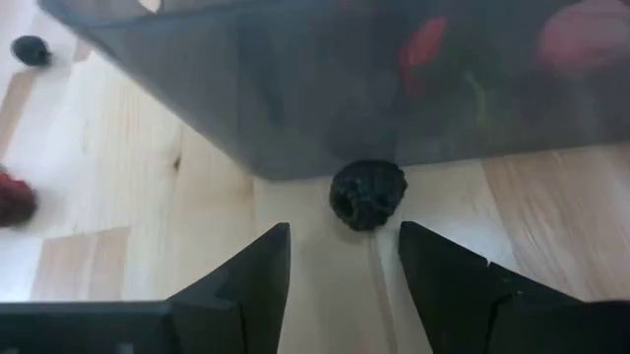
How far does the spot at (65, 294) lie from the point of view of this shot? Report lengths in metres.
0.119 m.
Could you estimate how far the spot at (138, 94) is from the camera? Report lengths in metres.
0.155 m.
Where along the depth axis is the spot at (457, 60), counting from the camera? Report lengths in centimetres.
6.8 cm.
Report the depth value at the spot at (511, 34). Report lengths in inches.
2.4 in.
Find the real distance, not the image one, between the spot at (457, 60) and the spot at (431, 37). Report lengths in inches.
0.4 in.
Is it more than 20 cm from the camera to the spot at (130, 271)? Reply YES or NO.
NO.
